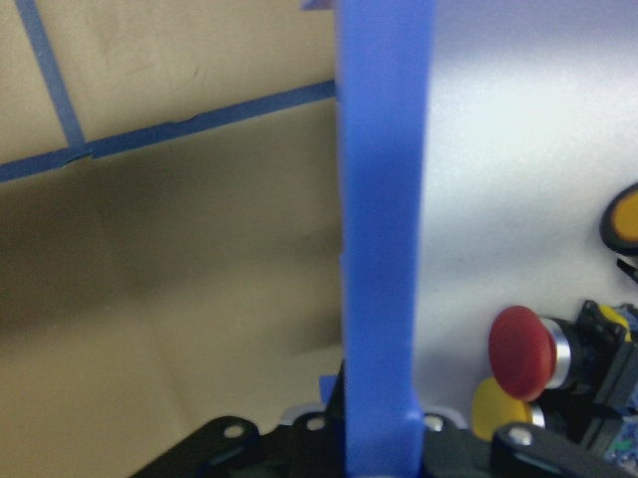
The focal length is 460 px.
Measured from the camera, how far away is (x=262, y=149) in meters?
0.277

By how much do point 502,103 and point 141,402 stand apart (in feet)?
0.994

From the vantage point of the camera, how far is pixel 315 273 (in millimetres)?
299

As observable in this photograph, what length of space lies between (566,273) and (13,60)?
36.7 cm

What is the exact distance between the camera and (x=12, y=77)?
25.0cm

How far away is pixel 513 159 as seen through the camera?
0.299 meters

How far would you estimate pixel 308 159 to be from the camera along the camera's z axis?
282 mm

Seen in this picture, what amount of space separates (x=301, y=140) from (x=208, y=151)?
0.055 m

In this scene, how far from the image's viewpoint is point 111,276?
282mm

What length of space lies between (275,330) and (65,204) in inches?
5.82

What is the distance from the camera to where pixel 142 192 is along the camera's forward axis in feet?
0.897

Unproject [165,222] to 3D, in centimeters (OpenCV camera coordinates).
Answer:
(-9.5, -1.0, 27.9)

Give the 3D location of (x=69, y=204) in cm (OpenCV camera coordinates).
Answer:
(-14.8, -2.0, 26.9)

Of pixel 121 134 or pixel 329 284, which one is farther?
pixel 329 284

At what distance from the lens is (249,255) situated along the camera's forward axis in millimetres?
290

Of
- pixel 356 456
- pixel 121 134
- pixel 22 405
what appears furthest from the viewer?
pixel 22 405

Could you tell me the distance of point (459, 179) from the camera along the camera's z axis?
0.297m

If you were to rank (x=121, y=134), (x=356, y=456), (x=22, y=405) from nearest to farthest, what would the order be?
(x=356, y=456)
(x=121, y=134)
(x=22, y=405)

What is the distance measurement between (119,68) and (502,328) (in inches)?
11.44

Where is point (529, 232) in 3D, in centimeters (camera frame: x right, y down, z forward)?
(14.0, -0.5, 31.2)

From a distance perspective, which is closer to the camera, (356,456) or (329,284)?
(356,456)

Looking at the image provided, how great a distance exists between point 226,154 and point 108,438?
0.671 feet

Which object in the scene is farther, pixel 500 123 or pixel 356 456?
pixel 500 123
